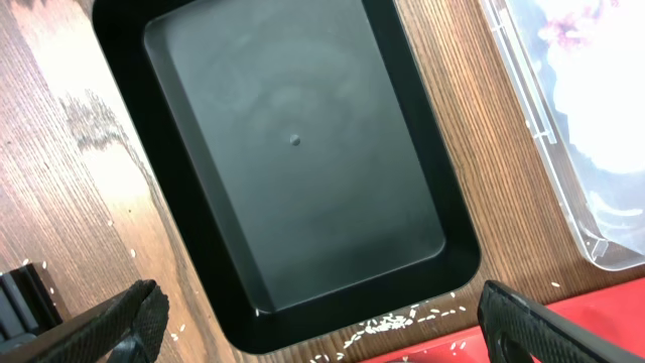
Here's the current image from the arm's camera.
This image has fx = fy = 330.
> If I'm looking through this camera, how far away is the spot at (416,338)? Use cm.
27.0 centimetres
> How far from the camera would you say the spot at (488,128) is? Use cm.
25.0 centimetres
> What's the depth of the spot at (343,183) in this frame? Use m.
0.258 metres
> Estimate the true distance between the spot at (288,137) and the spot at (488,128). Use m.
0.154 metres
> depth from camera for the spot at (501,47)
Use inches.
9.5 inches
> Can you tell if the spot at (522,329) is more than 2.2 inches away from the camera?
Yes
